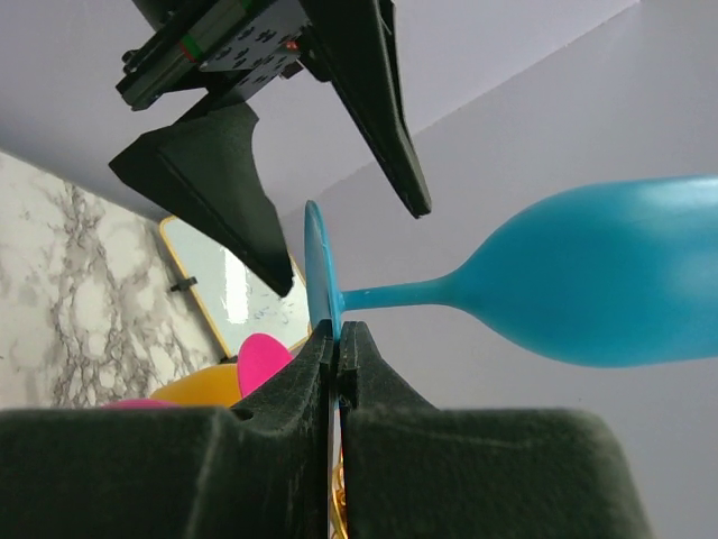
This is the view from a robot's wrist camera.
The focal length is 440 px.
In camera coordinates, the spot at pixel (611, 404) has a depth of 0.657 meters.
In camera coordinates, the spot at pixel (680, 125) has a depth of 0.715 meters.
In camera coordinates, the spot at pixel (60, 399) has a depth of 0.457 meters.
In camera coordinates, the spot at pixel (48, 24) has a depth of 0.474 meters.
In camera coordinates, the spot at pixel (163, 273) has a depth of 0.710 meters.
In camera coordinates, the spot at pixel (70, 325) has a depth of 0.509 meters.
